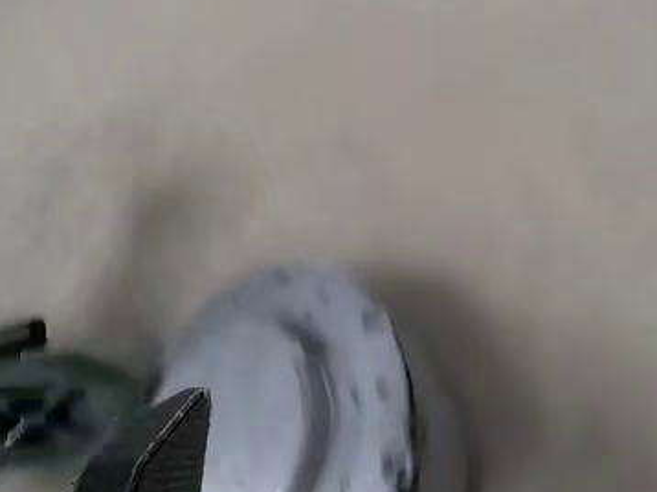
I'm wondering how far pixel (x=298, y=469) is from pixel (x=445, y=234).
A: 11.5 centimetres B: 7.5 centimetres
B
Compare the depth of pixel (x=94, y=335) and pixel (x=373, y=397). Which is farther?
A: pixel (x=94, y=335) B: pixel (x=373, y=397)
A
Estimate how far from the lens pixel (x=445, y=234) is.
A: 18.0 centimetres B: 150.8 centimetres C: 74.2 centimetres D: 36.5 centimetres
A
